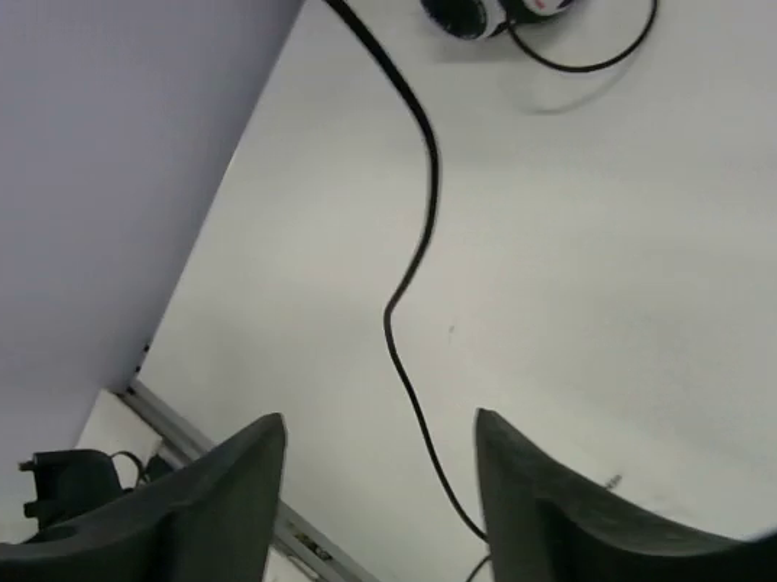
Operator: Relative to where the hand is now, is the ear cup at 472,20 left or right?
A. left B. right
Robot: B.
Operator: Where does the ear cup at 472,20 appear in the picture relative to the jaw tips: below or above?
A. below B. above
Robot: B.
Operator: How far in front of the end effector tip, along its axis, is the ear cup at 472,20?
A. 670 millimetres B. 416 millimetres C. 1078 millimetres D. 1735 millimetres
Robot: B.
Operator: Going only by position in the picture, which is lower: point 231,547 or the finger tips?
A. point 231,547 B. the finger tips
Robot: A.
